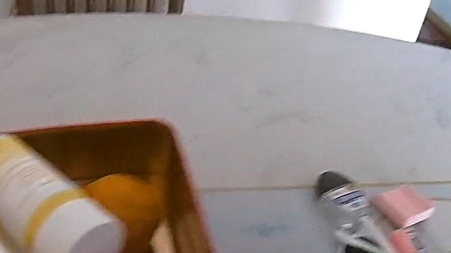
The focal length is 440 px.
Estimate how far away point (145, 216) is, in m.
0.26
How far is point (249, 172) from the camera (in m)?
0.36
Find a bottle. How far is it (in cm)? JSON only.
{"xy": [47, 215], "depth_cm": 21.3}
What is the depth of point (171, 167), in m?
0.30
